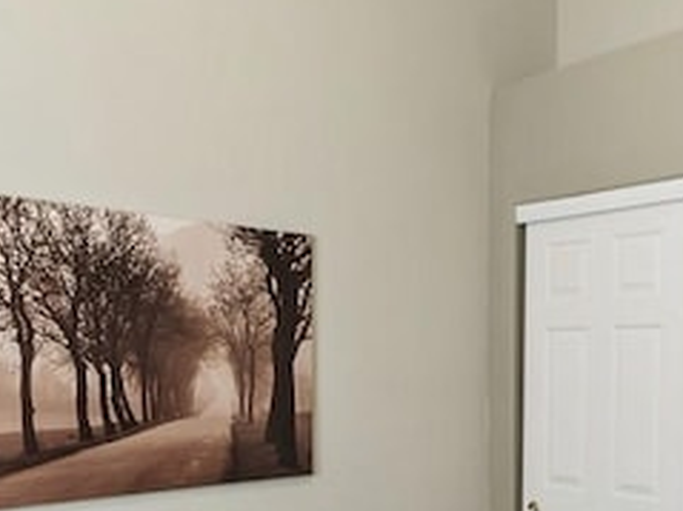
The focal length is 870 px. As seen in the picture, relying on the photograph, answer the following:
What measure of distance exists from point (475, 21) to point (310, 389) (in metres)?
1.54

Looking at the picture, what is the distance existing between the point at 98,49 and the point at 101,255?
54cm

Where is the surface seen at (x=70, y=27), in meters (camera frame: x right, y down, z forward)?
(-0.65, -0.57, 2.56)

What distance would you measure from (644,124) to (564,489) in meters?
1.31

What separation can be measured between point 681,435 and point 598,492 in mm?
411

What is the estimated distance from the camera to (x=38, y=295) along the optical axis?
2.46 meters

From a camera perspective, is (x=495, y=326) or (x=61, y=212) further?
(x=495, y=326)

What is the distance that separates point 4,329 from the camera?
95.1 inches

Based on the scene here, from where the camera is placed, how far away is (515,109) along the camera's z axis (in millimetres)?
3255

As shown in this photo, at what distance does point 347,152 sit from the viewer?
3.01m

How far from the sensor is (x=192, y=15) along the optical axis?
2.75m

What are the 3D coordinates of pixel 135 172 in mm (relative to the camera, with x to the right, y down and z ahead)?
(-521, -212, 2621)

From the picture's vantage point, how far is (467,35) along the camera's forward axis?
334 centimetres

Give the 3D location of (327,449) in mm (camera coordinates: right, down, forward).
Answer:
(-32, 633, 2869)

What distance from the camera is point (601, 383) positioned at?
286 centimetres

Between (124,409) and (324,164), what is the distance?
97 centimetres

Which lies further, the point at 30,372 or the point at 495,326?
the point at 495,326

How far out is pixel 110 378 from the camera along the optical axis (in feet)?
8.35

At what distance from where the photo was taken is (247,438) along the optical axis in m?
2.72

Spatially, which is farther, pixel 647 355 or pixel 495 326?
pixel 495 326

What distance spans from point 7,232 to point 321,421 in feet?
3.38
